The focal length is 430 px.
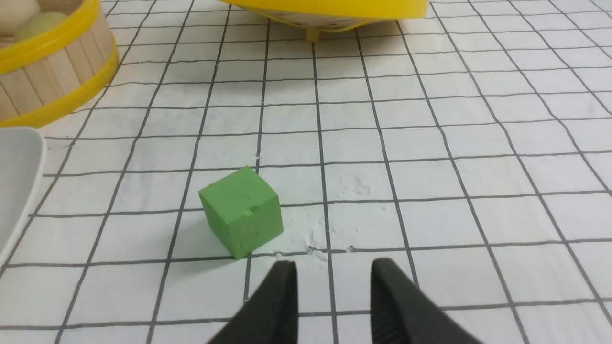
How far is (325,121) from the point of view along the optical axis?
0.358 meters

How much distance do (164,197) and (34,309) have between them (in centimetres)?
9.9

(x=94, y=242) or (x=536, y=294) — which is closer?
(x=536, y=294)

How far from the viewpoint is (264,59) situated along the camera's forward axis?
17.05 inches

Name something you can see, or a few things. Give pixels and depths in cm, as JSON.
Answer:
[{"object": "steamer", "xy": [47, 72], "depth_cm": 34.6}]

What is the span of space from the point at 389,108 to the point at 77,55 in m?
0.267

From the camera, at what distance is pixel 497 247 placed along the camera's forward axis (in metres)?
0.263

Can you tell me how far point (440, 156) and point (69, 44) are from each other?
0.309 meters

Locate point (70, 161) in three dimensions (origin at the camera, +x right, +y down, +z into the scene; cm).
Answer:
(-18.4, -1.4, 32.8)

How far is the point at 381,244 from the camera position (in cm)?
26.7

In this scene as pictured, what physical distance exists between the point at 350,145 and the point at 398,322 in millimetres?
255

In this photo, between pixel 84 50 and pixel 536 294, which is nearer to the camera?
pixel 536 294

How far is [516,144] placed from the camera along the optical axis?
332 millimetres

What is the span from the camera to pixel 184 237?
274mm

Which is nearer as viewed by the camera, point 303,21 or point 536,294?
point 536,294

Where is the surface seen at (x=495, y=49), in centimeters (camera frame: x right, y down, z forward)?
(18.2, -13.2, 43.8)

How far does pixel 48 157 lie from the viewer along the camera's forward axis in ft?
1.087

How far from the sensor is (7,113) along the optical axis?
0.338 m
